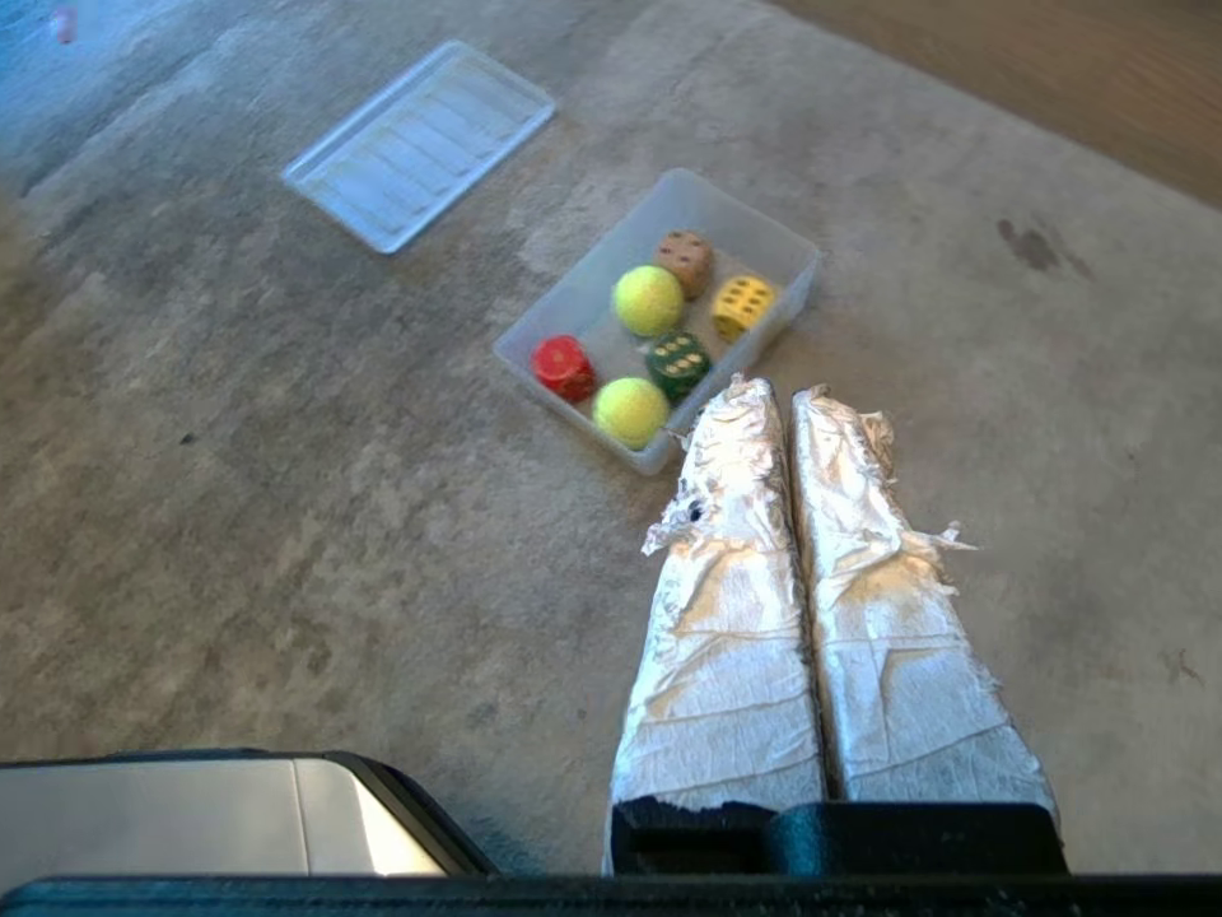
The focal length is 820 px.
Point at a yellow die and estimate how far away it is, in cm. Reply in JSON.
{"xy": [745, 297], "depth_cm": 76.0}
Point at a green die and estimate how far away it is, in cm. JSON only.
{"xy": [677, 358], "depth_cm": 73.9}
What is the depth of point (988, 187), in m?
0.86
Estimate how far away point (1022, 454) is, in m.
0.74
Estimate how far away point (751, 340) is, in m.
0.74
